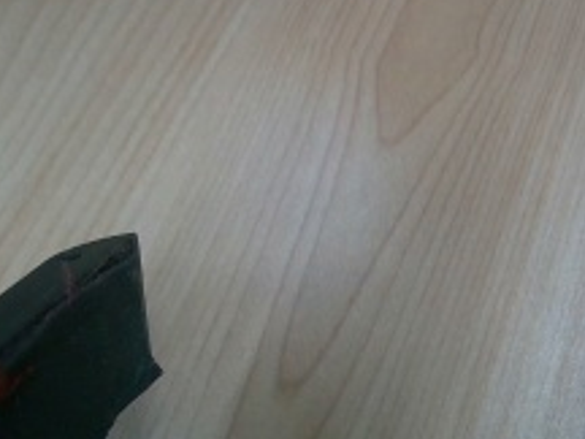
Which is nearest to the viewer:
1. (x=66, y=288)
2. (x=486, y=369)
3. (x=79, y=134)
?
(x=66, y=288)

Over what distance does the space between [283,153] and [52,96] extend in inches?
2.73

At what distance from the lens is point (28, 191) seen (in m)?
0.152

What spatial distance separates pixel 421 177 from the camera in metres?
0.128

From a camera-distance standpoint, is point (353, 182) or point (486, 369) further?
point (353, 182)

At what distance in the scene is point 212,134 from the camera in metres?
0.147

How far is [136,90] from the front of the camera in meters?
0.160

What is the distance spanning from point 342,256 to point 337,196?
0.048 feet

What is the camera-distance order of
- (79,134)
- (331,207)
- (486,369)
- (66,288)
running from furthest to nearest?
(79,134)
(331,207)
(486,369)
(66,288)

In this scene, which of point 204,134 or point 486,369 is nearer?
point 486,369

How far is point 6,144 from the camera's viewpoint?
161 millimetres

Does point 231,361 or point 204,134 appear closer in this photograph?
point 231,361

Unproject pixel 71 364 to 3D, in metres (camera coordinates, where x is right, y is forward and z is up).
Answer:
(-0.027, 0.075, -0.018)

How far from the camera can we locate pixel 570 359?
0.337ft

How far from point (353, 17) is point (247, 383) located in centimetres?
9.8

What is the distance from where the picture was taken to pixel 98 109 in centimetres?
16.0

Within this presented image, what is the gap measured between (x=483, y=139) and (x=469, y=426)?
0.063m

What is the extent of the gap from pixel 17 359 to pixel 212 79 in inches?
4.11

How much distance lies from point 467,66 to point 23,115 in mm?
116

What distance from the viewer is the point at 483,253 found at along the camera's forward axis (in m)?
0.116

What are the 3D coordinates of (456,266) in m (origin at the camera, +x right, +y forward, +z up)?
(0.033, 0.116, -0.010)

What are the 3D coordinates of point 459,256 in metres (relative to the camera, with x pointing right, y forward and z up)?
(0.034, 0.117, -0.007)

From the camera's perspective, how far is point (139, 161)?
0.487 ft
